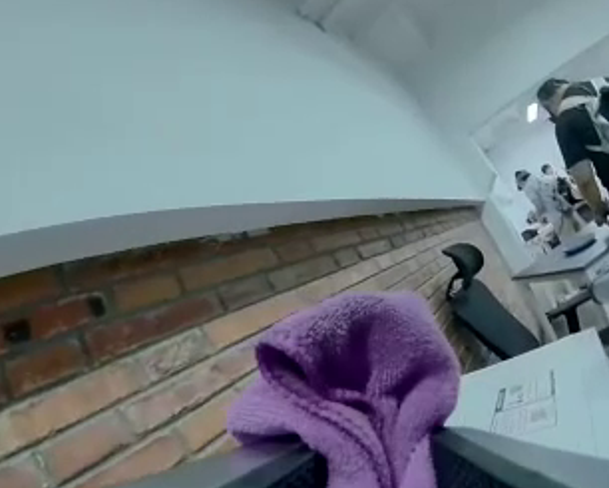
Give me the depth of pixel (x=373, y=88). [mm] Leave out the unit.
1731
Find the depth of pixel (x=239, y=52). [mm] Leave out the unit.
862
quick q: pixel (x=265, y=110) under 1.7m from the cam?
Yes.
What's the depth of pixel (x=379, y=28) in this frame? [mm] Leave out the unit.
2330
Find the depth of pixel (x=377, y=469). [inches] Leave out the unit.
3.1
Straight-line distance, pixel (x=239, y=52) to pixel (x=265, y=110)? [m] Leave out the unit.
0.276
